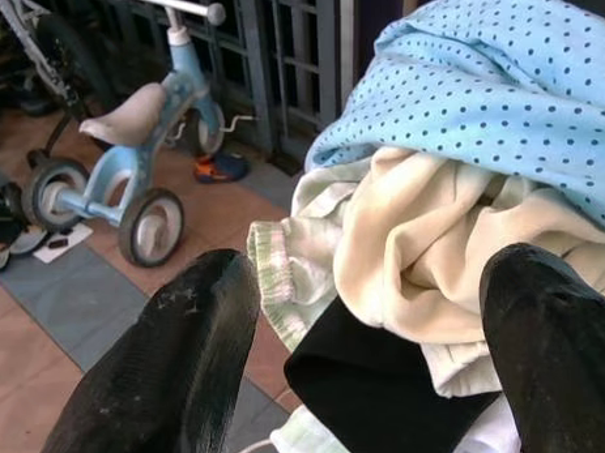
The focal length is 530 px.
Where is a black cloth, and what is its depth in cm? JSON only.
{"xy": [384, 388], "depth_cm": 23.2}
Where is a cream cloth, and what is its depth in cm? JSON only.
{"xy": [437, 246], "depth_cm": 21.4}
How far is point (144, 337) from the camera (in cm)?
7.0
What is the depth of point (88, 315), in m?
1.111
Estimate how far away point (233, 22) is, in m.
1.269
